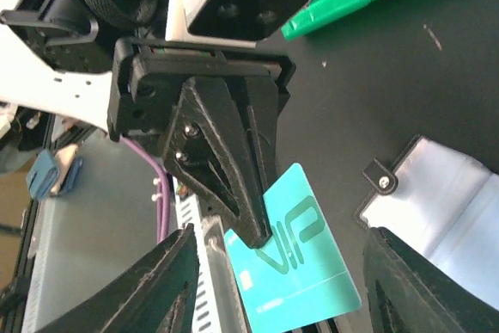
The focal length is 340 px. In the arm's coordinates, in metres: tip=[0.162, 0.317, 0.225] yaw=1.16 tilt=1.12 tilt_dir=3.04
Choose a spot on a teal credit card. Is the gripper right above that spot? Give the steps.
Teal credit card: at (295, 281)
Where the gripper would land: (326, 263)
Gap right in the picture ≈ -0.019 m
Gap up in the picture ≈ -0.003 m
Picture right, in the arm's axes = (cos(yaw), sin(yaw)) = (cos(1.16), sin(1.16)) = (0.399, 0.917)
Picture up, in the arm's axes = (-sin(yaw), cos(yaw)) = (-0.917, 0.399)
Move = gap right × picture right + gap up × picture up = -0.019 × (0.399, 0.917) + (-0.003) × (-0.917, 0.399) = (-0.005, -0.019) m
Goal = tip + move = (0.162, 0.317) + (-0.005, -0.019) = (0.157, 0.298) m
Distance to move = √((-0.005)² + (-0.019)²) = 0.01965 m
Lined up (within 0.02 m)? 0.01965 < 0.02, so yes
